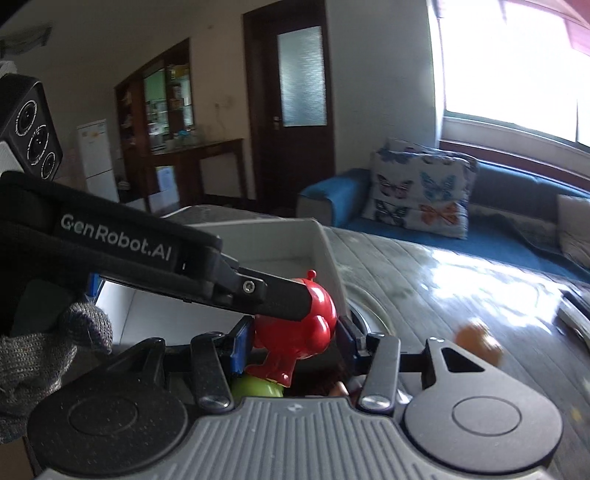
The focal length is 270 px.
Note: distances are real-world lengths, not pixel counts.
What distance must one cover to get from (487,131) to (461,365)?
8.287ft

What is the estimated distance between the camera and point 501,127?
64.10 inches

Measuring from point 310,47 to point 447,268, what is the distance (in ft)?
8.118

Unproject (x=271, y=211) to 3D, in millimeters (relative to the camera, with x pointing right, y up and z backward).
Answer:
(-250, 453, -2732)

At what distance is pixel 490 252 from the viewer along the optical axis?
1.110 meters

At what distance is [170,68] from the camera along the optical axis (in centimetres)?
255.2

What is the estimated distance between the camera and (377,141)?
1.818 m

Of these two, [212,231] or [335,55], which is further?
[335,55]

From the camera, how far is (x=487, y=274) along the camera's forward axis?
0.404 m

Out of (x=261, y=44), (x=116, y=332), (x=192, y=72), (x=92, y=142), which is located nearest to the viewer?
(x=116, y=332)

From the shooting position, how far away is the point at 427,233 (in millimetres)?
1326

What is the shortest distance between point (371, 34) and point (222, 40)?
1.512 m

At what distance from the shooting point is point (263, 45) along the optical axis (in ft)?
6.711

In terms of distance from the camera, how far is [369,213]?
1.522 m

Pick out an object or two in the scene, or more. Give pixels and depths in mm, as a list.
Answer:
- grey table [461, 288]: 379 mm
- white bin [295, 244]: 394 mm

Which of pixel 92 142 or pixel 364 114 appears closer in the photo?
pixel 364 114

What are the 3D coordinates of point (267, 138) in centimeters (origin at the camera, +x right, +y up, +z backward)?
(-28.0, 115.6, -251.0)

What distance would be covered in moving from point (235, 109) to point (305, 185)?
3.392 feet
